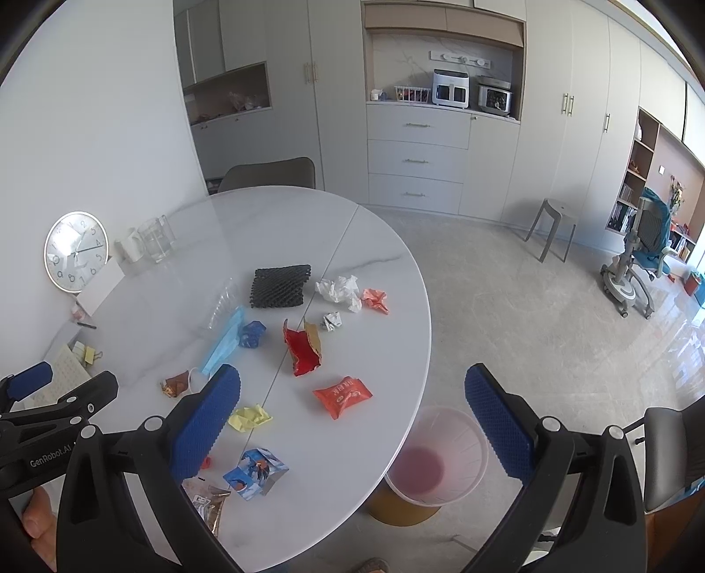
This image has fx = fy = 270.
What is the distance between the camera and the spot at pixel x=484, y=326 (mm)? 1396 mm
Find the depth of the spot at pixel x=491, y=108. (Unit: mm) 1470 mm
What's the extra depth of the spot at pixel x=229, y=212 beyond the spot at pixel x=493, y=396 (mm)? 793 mm
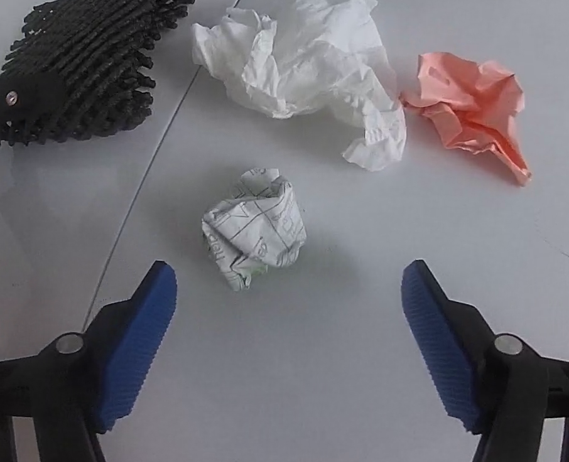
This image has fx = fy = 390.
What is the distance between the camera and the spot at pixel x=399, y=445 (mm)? 119 mm
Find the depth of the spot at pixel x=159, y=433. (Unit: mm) 134 mm
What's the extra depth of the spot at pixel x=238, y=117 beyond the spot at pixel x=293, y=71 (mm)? 28 mm
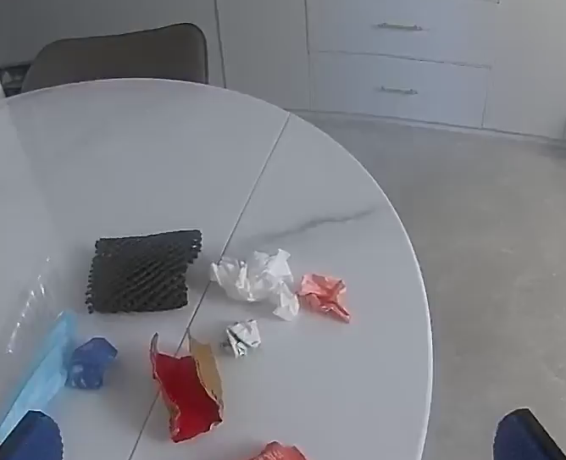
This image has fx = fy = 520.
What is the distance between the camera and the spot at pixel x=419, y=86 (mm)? 2189 mm
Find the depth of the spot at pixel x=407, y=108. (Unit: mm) 2272 mm
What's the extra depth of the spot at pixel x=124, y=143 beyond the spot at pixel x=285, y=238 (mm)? 206 mm
